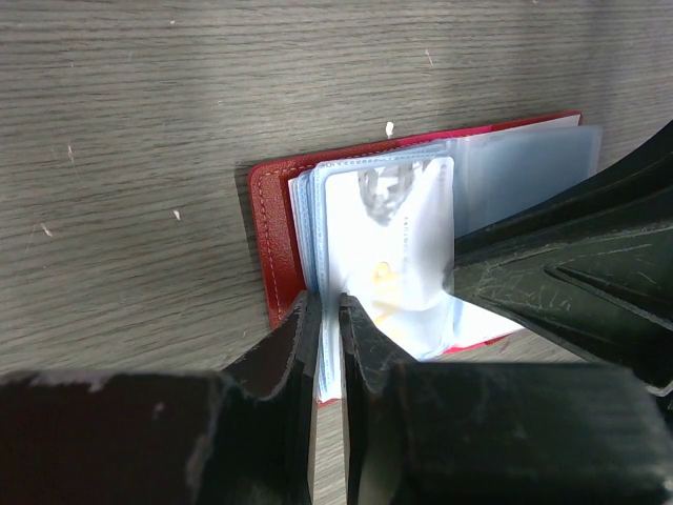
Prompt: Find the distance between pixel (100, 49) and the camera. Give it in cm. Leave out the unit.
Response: 10.7

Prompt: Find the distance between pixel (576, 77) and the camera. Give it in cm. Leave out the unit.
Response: 18.6

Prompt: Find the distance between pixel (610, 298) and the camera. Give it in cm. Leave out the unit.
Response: 13.0

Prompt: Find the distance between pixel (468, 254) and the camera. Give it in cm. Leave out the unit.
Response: 16.0

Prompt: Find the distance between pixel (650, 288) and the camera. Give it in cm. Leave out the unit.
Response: 13.2

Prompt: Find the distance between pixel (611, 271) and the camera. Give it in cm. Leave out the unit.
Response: 13.3

